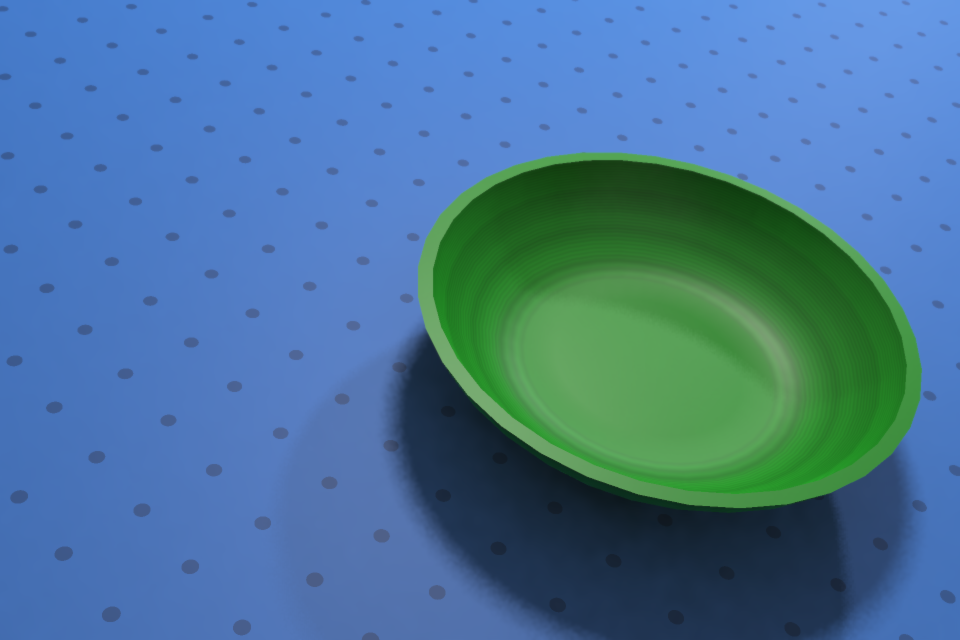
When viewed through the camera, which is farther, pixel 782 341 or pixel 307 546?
pixel 782 341

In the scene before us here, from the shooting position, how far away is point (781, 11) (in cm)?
38.2

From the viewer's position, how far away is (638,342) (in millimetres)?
251

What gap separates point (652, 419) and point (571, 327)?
0.029 m

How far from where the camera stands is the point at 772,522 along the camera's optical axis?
225 mm

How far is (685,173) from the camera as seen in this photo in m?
0.270

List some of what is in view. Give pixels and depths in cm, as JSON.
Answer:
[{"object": "bowl", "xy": [668, 332], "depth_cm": 25.4}]

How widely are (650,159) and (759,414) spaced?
66mm

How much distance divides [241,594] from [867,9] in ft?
0.983

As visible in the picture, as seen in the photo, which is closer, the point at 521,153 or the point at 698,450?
the point at 698,450

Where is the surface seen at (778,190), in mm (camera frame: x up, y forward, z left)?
(34, 307, -78)

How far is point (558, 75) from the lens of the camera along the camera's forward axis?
0.333 metres

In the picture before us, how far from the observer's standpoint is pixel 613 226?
270 mm

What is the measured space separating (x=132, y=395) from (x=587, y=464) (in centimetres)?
8.9

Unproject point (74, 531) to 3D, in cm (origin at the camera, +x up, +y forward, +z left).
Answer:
(-3.6, 20.1, 7.0)

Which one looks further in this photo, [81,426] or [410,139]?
[410,139]

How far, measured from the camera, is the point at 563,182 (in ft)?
0.871

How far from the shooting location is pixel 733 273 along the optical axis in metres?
0.267
